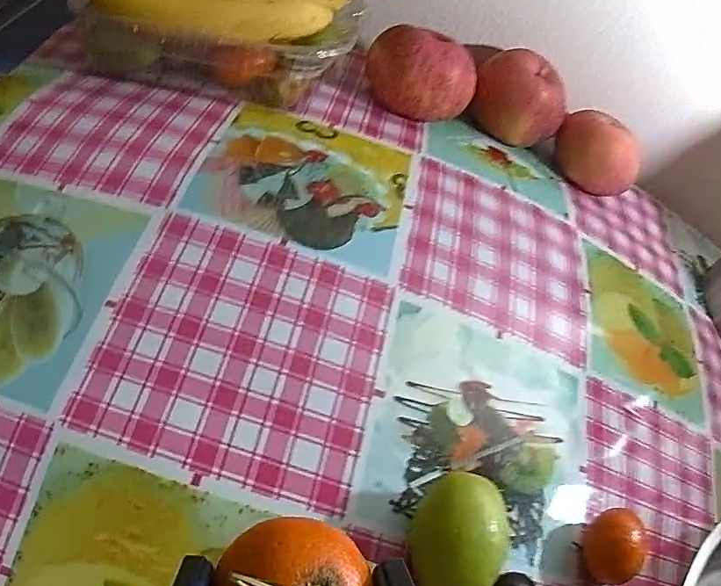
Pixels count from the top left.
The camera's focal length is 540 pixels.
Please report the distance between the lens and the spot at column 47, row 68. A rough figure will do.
316 mm

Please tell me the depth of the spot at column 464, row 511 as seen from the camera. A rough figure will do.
183 mm

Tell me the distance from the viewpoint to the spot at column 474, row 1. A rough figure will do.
382 mm

